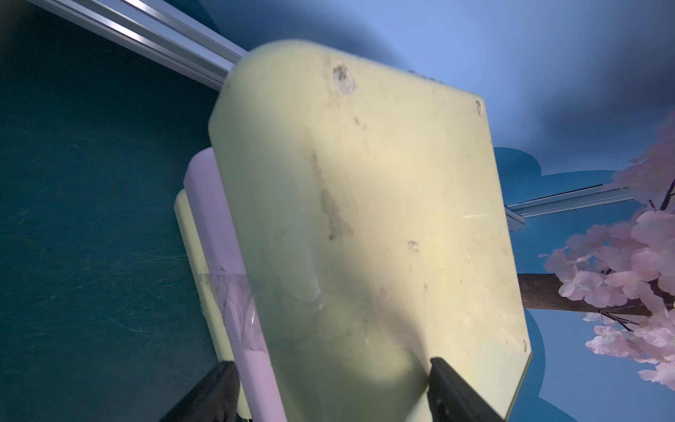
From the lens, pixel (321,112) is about 3 inches away.
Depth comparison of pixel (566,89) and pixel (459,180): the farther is pixel (566,89).
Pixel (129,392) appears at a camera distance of 8 inches.
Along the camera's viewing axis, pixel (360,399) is 3 inches out.
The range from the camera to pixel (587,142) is 16 inches.
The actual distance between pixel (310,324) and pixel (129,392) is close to 9 inches.
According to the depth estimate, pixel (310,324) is 3 inches from the camera.
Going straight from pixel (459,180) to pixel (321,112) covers 4 inches.
